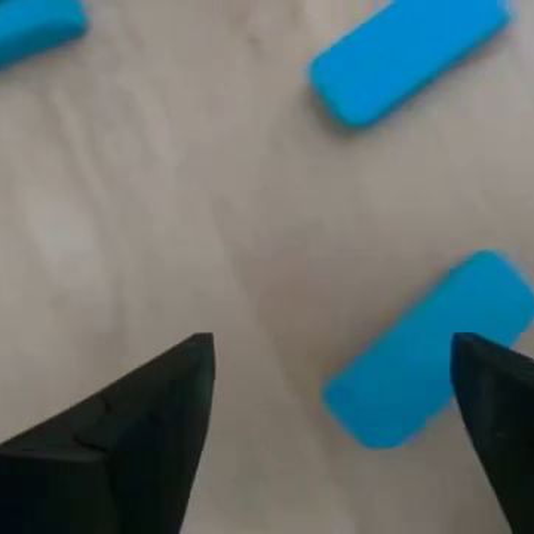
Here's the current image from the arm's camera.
Q1. If the items were listed from top to bottom as they appear in the image, would the blue eraser located at (383, 398) come after the light-blue eraser located at (420, 34)?
A1. yes

Q2. Mirror this picture across its horizontal midline: is the light-blue eraser located at (420, 34) now left or right of centre?
A2. right

